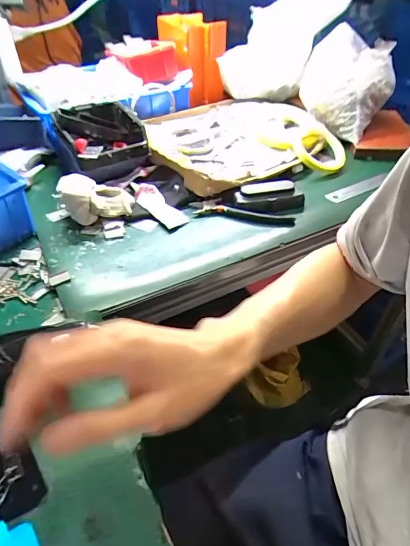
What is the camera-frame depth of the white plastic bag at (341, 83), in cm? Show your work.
Edges: (395, 41), (330, 131)
True size across the line of sight ≈ 20.5 cm
Size in the image = √((395 − 330)² + (131 − 41)²) = 111 px
Focal length ≈ 390 px
Depth = focal length × true size / size in the image = 390 × 20.5 / 111 = 72.0 cm
